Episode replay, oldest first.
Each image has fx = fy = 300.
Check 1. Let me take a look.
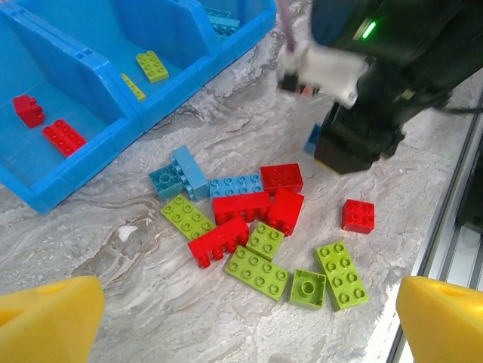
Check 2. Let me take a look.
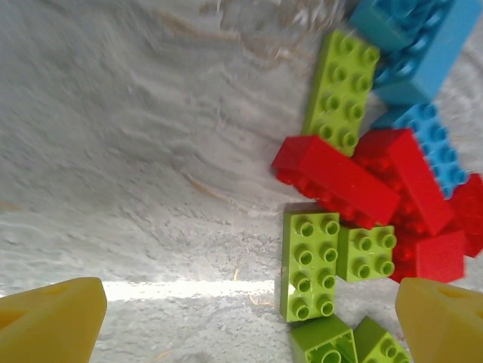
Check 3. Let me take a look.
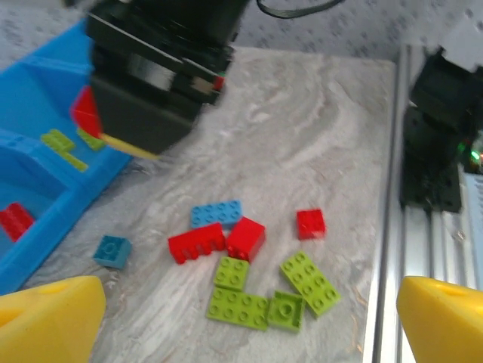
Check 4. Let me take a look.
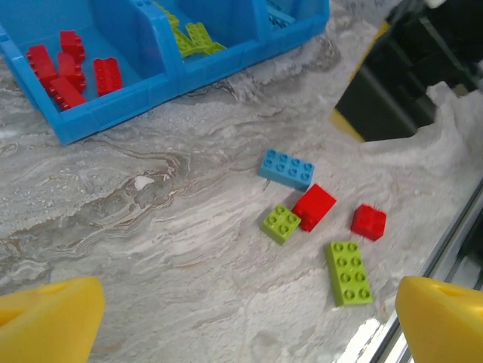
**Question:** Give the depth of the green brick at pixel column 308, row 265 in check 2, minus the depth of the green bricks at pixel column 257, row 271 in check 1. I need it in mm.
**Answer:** -145

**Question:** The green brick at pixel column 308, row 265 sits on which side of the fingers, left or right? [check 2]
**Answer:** right

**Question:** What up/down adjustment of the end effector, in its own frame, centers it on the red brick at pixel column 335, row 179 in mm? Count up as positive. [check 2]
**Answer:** 10

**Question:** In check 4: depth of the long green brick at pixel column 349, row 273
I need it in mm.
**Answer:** 303

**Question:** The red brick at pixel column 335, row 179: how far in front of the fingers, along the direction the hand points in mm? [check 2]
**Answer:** 63

